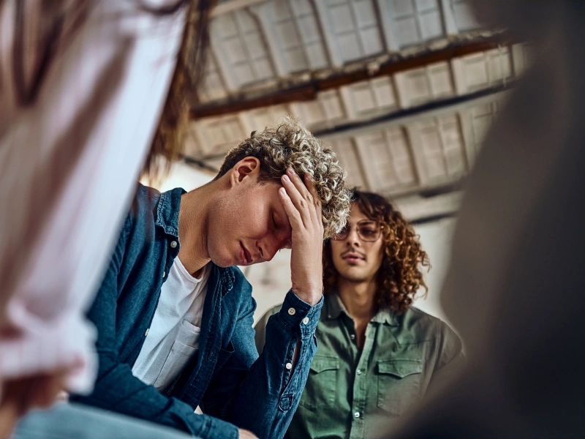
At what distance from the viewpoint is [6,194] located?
611 millimetres

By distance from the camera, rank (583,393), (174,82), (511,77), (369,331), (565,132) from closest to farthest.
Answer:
(174,82) → (583,393) → (565,132) → (369,331) → (511,77)

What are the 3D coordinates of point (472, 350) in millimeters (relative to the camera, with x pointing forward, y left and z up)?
(1881, -520, -380)

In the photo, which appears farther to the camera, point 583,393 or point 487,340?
point 487,340

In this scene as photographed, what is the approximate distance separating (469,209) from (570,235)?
29.3 inches

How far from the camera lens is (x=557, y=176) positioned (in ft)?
5.28

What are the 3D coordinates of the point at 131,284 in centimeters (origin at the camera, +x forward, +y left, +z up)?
(117, 29, -12)

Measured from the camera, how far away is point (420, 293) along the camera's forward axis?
2135 millimetres

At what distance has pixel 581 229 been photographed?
1.51 metres

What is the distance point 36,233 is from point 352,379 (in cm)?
141

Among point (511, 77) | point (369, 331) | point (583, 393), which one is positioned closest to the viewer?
point (583, 393)

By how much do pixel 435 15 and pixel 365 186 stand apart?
0.73 metres

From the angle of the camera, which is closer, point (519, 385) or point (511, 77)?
point (519, 385)

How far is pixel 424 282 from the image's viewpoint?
214 centimetres

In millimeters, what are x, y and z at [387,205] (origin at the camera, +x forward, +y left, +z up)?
(2197, -323, 46)

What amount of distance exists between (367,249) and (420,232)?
0.33 metres

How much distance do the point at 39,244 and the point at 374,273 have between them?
5.18 ft

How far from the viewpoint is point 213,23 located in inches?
100

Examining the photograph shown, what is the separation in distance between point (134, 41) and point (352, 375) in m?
1.43

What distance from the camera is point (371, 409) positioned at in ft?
6.06

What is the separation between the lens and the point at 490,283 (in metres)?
1.82

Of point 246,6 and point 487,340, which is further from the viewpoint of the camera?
point 246,6

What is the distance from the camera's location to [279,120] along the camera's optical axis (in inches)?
63.9
